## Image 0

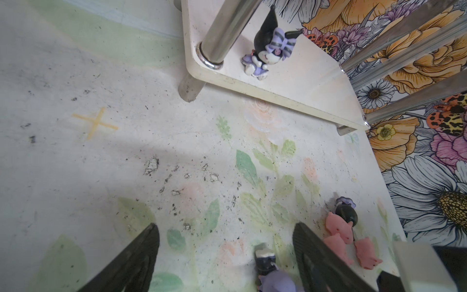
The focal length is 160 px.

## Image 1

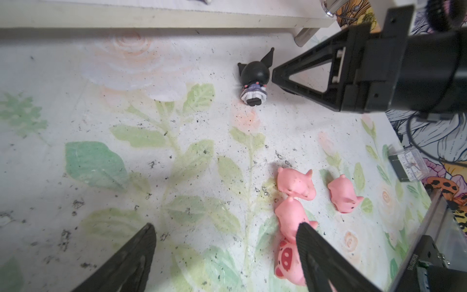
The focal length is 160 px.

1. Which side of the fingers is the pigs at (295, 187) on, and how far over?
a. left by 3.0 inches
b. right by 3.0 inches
b
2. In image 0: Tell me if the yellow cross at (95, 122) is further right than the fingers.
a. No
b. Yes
a
